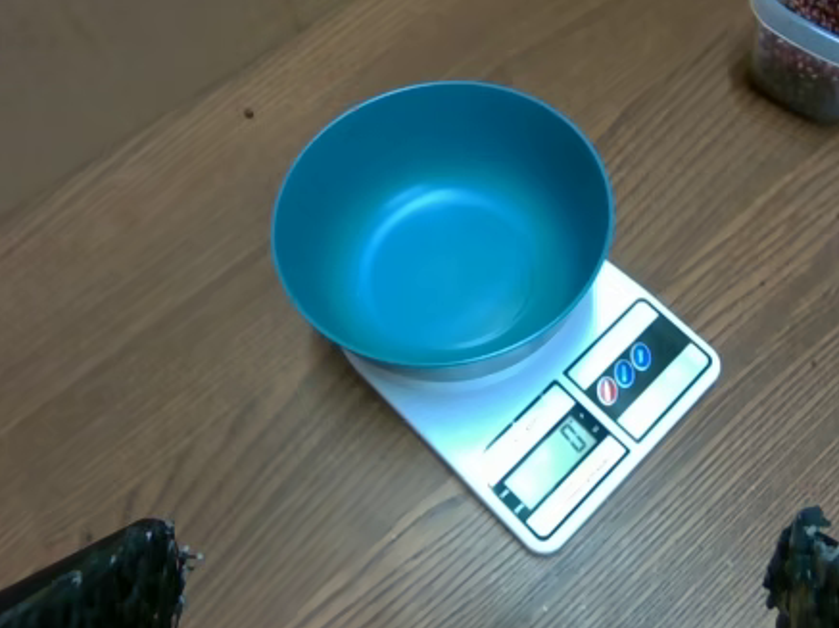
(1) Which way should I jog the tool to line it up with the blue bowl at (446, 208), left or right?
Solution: Left
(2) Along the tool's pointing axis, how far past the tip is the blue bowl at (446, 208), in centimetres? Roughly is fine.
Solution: 30 centimetres
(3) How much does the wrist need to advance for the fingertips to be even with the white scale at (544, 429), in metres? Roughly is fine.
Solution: 0.21 metres
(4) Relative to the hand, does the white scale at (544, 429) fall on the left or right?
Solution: Right
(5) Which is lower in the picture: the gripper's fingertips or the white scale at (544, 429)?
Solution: The gripper's fingertips
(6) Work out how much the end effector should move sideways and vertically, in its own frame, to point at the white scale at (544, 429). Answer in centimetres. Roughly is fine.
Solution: 3 centimetres right, then 12 centimetres down
